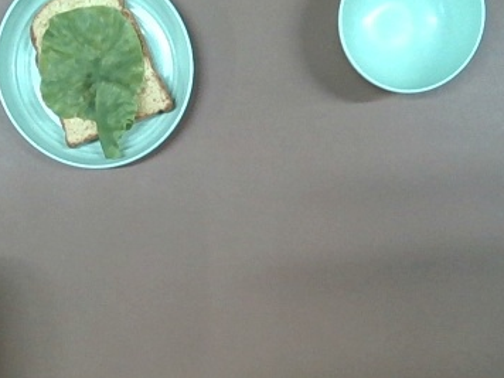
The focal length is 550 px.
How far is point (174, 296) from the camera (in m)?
0.606
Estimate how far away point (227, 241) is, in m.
0.595
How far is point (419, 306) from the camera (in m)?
0.603
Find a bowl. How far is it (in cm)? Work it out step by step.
Position in the image: (412, 9)
Endpoints: (339, 16), (484, 16)
Size in pixels = 484 − 339 = 145 px
Physical size ≈ 13.4 cm
Depth = focal length × physical size / size in pixels = 550 × 13.4 / 145 = 50.8 cm
